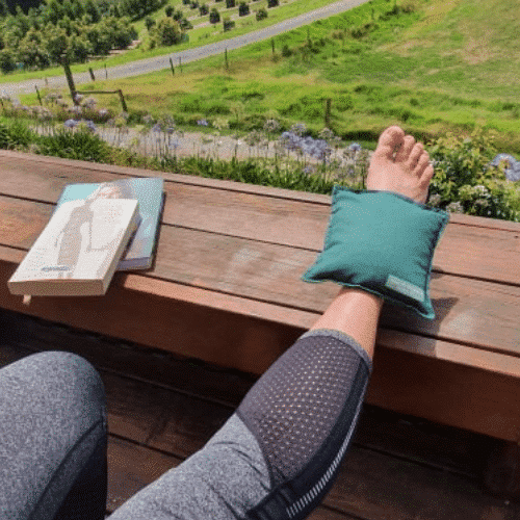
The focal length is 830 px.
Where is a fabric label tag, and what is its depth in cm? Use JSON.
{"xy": [405, 288], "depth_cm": 111.8}
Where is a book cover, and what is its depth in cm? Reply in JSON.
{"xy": [77, 249], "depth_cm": 126.0}
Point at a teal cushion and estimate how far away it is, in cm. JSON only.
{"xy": [381, 247], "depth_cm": 112.8}
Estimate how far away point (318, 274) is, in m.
1.16
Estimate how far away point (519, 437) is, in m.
1.17
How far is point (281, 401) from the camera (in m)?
0.98
